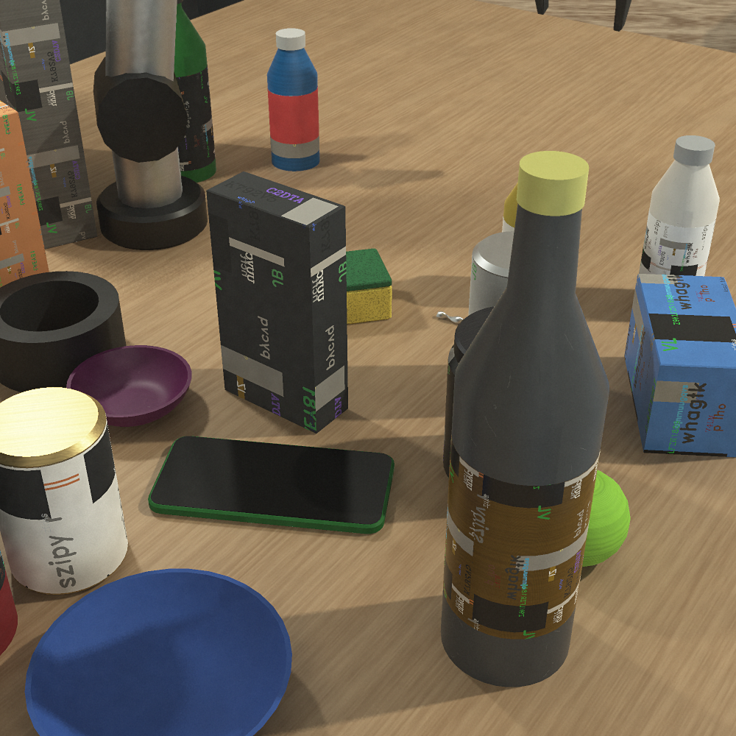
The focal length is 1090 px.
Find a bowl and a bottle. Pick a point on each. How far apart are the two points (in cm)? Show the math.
Bowl: at (161, 659), depth ≈ 62.8 cm
Bottle: at (525, 447), depth ≈ 51.8 cm
Gap in the image plane ≈ 23.3 cm
Depth gap = 62.8 - 51.8 = 11.0 cm
Straight-line distance = √(gap in the image plane² + depth gap²) = √(23.3² + 11.0²) = 25.8 cm
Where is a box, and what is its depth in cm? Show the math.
Location: (281, 297)
Opposite edges: (275, 183), (278, 415)
Apparent size = √((278 - 275)² + (415 - 183)²) = 232 px
Actual size ≈ 17.6 cm
Distance = focal length · actual size / apparent size = 1090 · 17.6 / 232 = 82.7 cm
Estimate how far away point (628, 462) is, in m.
0.778
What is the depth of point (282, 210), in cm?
72.5
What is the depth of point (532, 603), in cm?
57.9
